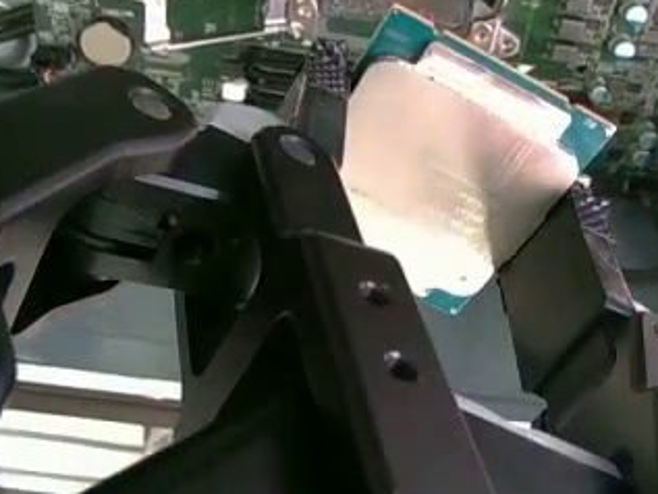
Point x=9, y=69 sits 36.7 cm from the camera.
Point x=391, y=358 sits 8.0 cm from the camera.
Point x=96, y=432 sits 25.5 cm from the camera.
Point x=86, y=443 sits 25.8 cm from the camera.
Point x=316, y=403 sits 7.8 cm from the camera.
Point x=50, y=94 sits 9.6 cm from the camera.
